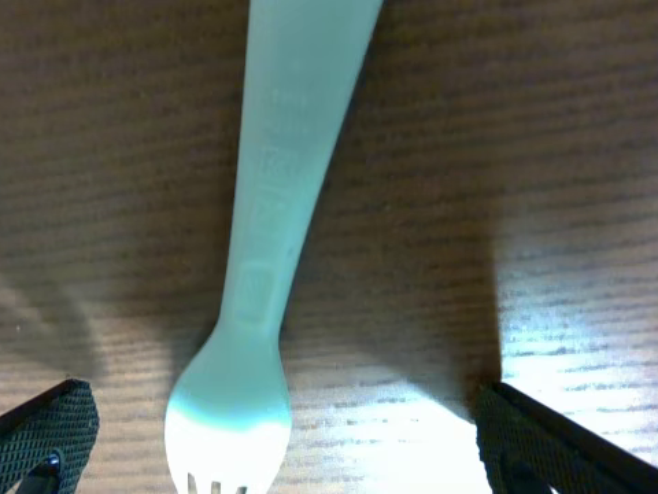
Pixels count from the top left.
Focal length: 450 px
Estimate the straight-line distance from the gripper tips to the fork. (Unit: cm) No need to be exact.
1 cm
